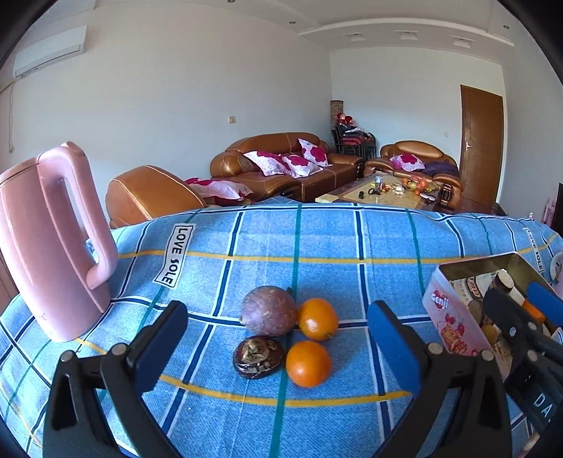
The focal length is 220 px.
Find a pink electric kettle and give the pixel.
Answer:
[51, 242]

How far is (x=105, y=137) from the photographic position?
1352 millimetres

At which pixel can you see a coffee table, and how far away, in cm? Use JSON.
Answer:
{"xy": [382, 194], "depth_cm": 151.8}

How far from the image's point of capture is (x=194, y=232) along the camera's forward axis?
10.87 inches

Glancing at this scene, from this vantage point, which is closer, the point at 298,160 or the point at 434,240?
the point at 434,240

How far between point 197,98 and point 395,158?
9.285 feet

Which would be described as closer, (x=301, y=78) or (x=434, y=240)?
(x=434, y=240)

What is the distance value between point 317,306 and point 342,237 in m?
0.11

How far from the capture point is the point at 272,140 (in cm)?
262.7

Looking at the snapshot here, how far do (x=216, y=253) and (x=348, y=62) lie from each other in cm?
474.4

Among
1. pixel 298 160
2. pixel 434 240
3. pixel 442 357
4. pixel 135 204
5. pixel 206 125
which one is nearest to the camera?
pixel 442 357

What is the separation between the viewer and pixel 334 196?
1.52 meters

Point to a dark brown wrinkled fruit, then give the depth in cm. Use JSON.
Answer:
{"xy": [258, 357], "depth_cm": 14.1}

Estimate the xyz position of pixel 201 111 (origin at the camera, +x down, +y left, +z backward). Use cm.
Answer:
(-130.5, 87.2, -203.5)

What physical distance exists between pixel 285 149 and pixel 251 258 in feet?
8.69

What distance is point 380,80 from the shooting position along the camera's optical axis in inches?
121.56

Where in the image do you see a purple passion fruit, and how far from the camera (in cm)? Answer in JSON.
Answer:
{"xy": [268, 310], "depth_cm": 15.9}

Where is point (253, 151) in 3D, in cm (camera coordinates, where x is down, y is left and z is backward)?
(-82.8, 29.3, -222.4)

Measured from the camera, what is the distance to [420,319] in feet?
0.58

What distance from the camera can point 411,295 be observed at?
0.21 m

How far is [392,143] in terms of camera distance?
3.46m
